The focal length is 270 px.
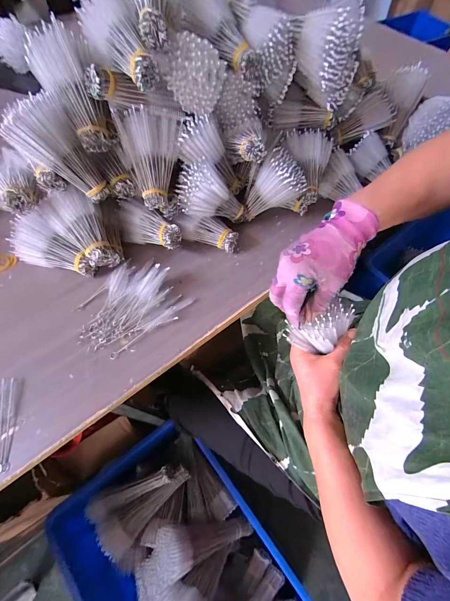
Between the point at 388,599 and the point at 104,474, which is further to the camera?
the point at 104,474

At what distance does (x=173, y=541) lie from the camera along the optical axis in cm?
54.9

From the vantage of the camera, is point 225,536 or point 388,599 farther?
point 225,536

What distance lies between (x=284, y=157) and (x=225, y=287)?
225 mm

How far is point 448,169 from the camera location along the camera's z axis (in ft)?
0.90

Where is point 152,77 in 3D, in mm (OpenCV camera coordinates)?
(-84, -261, 348)

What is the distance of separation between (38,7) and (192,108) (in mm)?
953

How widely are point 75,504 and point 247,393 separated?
0.55 m

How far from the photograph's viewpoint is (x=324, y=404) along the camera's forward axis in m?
0.31

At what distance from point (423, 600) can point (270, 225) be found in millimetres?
499

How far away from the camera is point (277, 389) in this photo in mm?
472

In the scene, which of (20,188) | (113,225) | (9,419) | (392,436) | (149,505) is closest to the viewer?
(392,436)

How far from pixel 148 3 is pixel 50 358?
1.538 feet

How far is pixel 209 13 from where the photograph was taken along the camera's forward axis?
1.261ft

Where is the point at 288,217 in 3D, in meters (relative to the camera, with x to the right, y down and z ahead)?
(0.125, -0.154, 0.517)

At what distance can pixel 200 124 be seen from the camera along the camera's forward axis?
0.39 m

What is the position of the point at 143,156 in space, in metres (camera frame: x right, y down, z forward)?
(-0.110, -0.195, 0.395)

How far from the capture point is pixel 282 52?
1.355 ft

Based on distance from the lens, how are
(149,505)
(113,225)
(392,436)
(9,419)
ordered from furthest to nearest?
(149,505)
(113,225)
(9,419)
(392,436)

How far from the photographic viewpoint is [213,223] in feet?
1.50

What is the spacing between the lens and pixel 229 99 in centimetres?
40.7

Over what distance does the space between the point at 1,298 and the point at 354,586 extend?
1.902ft
